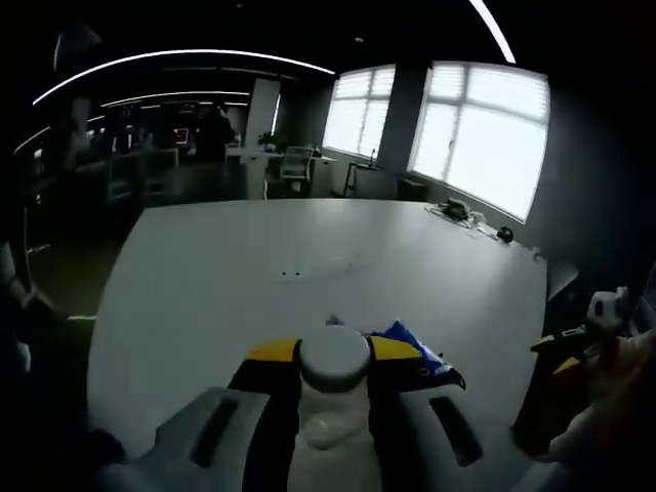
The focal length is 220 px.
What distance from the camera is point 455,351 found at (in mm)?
367

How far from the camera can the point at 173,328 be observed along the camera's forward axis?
0.955ft

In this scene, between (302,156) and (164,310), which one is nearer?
(164,310)

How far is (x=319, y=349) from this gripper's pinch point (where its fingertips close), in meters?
0.036

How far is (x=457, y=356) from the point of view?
13.98 inches

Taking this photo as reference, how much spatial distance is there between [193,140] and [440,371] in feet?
11.144

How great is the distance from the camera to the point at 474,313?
0.492 metres

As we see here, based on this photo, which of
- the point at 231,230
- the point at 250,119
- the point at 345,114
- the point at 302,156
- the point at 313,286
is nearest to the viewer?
the point at 313,286

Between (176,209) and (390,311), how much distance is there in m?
0.882

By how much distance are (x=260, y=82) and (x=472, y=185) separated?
540.4cm

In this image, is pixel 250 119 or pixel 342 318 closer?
pixel 342 318

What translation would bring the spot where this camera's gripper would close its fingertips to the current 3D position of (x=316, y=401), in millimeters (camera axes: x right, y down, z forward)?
(-24, 176, 127)

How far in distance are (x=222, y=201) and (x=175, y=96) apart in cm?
560.0

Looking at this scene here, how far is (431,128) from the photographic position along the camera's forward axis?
7.925ft

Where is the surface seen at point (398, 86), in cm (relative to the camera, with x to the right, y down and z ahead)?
(98.3, -241.8, 258.8)

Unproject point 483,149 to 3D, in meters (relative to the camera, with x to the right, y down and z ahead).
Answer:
(1.724, -1.094, 1.895)

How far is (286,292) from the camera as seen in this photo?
461 mm

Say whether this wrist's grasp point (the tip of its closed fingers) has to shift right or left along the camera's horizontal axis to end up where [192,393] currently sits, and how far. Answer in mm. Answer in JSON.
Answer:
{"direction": "left", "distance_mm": 203}

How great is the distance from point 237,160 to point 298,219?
245.1 cm

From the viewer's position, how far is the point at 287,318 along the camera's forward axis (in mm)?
394

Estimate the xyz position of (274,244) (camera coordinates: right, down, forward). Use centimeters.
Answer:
(-18.1, 0.2, 63.8)

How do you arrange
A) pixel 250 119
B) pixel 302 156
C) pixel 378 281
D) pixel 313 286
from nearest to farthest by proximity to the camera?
pixel 313 286, pixel 378 281, pixel 302 156, pixel 250 119

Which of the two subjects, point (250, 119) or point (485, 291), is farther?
point (250, 119)

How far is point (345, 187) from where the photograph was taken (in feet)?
11.829

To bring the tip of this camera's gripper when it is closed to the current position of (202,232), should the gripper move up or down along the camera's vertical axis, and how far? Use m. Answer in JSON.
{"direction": "up", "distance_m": 0.088}

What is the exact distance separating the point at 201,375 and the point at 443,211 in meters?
1.740

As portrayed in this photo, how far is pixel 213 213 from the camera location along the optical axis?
751mm
